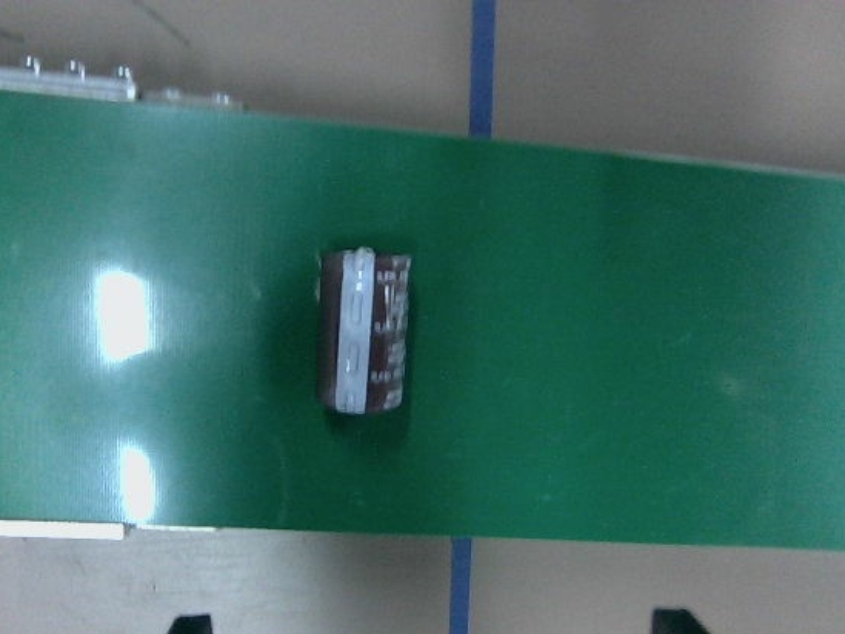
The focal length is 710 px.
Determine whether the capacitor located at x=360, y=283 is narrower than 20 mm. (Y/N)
N
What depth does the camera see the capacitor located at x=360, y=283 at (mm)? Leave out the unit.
245
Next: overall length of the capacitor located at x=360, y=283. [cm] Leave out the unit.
5.9
